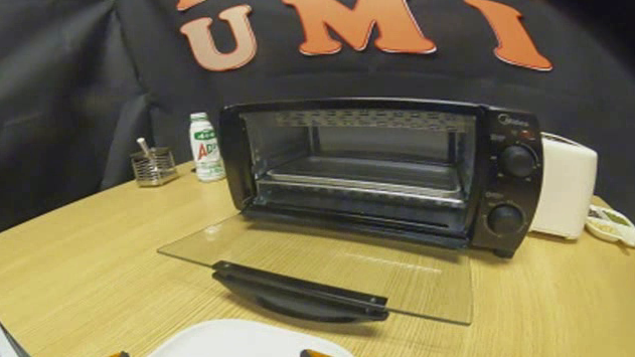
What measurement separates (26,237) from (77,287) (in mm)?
351

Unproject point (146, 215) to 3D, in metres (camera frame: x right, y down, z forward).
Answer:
(-0.310, 0.071, 0.539)

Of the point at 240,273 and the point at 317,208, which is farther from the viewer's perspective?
the point at 317,208

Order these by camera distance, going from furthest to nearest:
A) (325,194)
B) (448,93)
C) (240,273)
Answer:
(448,93)
(325,194)
(240,273)

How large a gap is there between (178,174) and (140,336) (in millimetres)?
651

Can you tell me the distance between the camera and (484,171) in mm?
299

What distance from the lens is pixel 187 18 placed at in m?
1.015

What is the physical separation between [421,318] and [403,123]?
0.711ft

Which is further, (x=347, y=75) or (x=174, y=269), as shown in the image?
(x=347, y=75)

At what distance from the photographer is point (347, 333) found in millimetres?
237

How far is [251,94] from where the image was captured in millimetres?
1082

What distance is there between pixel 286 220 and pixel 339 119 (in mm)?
181

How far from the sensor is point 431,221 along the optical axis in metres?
0.355

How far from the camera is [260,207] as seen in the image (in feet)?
1.441

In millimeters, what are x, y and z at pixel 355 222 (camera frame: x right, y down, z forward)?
(46, 58, 388)

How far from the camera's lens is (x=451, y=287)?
29.5 cm

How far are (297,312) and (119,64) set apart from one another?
1.354 m

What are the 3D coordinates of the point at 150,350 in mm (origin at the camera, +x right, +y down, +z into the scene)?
(-130, 160, 207)

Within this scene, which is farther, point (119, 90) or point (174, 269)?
point (119, 90)

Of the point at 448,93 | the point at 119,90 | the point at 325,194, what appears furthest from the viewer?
the point at 119,90

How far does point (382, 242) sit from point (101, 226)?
0.482 m

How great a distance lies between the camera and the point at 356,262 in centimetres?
34.8

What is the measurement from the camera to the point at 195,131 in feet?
2.338
